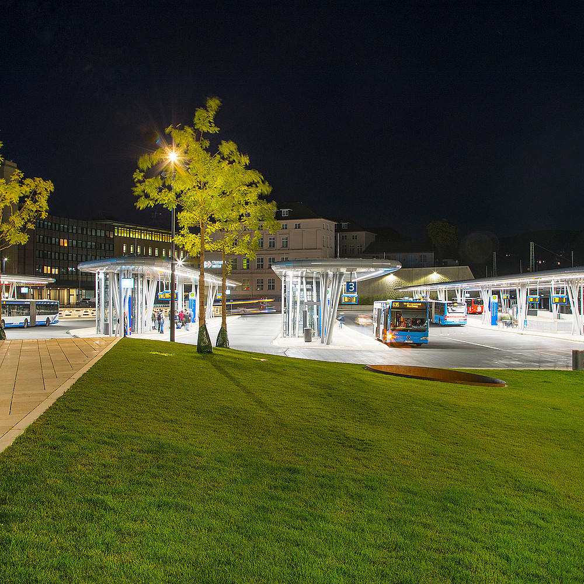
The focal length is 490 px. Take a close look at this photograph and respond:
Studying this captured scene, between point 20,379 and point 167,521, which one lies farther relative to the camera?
point 20,379

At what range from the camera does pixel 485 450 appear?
6.98 meters

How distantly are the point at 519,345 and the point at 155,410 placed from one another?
2662cm

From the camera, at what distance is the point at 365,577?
366 cm

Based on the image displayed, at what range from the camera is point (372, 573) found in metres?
3.70

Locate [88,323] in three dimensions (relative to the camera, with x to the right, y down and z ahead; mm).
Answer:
(-18363, 2872, 44531)

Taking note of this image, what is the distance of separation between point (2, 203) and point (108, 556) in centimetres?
2211

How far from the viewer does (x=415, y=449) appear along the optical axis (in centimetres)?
672

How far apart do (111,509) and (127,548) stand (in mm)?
566

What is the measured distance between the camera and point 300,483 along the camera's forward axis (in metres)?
5.17

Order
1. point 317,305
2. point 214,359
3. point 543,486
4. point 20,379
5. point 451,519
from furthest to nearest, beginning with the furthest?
1. point 317,305
2. point 214,359
3. point 20,379
4. point 543,486
5. point 451,519

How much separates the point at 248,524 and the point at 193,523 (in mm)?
465

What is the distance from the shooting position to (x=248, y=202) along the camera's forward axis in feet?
60.3

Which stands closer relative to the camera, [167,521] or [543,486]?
[167,521]

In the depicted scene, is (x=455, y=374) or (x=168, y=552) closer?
(x=168, y=552)

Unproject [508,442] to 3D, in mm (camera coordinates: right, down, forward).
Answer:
(3295, 2284, 7496)

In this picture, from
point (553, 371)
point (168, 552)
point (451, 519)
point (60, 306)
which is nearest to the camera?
point (168, 552)

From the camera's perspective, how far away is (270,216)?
59.0 feet

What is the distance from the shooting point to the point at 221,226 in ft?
56.9

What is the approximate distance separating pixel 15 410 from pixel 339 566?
5.35 meters

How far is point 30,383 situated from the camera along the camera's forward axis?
9031mm

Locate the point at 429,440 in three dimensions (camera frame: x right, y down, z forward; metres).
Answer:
(2.02, 2.17, 7.24)

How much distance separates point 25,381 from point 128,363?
8.24 feet
